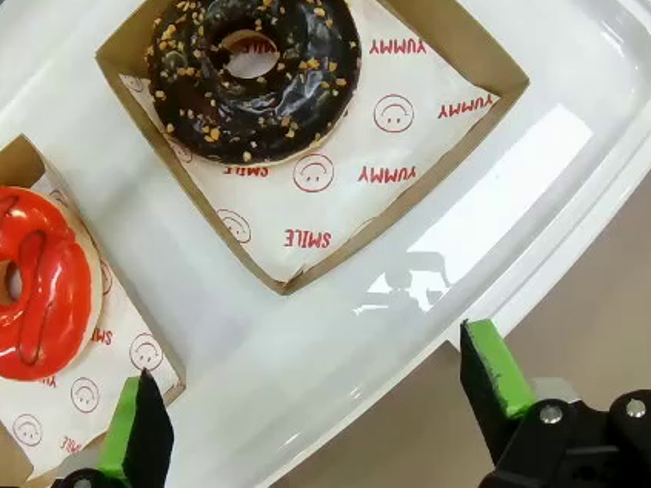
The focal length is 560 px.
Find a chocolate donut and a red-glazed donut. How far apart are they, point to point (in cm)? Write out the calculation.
Chocolate donut: at (268, 117), depth ≈ 21.9 cm
Red-glazed donut: at (28, 337), depth ≈ 23.2 cm
Offset in the image plane ≈ 14.4 cm
Depth offset = 23.2 - 21.9 = 1.3 cm
Distance = √(offset in the image plane² + depth offset²) = √(14.4² + 1.3²) = 14.5 cm
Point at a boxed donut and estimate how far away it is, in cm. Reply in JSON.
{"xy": [17, 428], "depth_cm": 25.3}
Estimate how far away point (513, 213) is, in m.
0.215
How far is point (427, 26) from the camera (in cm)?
22.8
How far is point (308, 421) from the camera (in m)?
0.217
